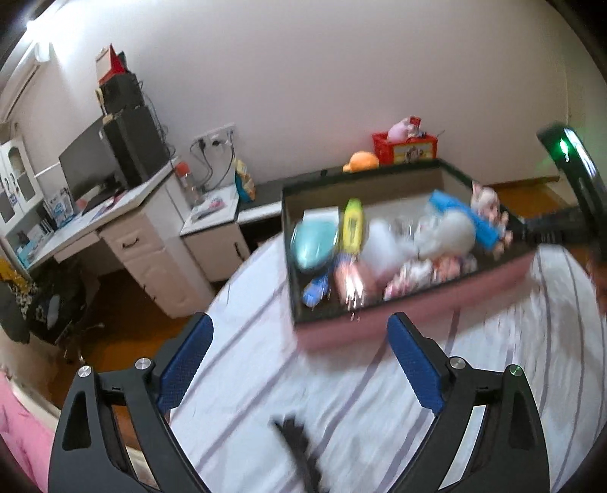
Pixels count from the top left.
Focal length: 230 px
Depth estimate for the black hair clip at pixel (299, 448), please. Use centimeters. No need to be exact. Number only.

13

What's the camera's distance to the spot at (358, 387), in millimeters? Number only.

164

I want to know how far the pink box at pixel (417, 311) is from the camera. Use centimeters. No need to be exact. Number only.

18

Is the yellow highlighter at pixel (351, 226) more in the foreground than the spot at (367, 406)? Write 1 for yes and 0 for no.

0

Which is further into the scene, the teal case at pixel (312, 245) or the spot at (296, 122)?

spot at (296, 122)

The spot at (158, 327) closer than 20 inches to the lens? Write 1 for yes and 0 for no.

0

